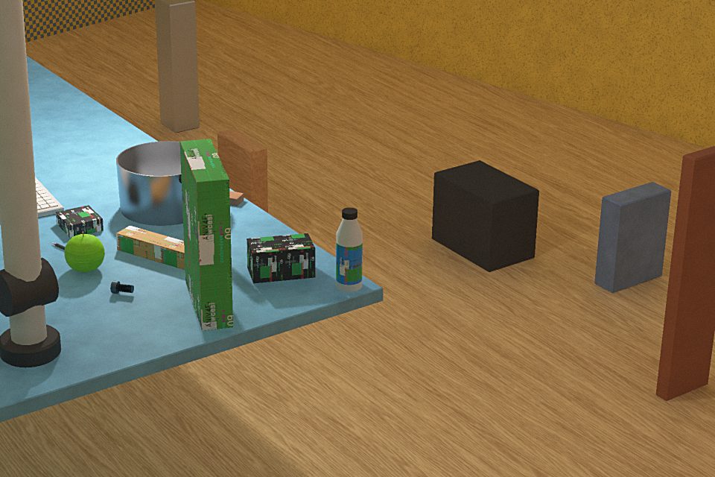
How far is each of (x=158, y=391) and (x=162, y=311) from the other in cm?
128.5

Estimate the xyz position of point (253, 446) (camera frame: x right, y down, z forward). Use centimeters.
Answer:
(-26.7, 53.4, 382.2)

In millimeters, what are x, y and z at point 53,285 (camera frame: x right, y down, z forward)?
(-531, 81, 2601)

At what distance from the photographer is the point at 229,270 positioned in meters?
2.712

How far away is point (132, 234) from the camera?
3034 mm

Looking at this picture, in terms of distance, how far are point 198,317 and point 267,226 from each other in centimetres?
43.5

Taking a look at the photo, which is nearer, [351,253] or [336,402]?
[351,253]

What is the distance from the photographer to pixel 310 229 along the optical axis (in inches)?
197.65

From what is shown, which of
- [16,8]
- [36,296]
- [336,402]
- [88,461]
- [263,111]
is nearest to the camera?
[16,8]

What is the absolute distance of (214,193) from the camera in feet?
8.663

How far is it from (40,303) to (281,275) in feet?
1.713

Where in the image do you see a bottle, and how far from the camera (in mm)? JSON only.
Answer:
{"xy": [348, 252], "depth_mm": 2863}

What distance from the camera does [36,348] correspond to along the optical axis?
2614 millimetres

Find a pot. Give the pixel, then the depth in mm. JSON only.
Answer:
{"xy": [148, 190], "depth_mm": 3130}

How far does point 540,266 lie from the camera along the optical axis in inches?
188.41

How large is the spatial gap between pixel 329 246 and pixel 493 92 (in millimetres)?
1651

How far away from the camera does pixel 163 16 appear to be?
564.4cm

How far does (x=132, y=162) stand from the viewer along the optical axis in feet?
10.737

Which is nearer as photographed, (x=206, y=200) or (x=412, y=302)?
(x=206, y=200)
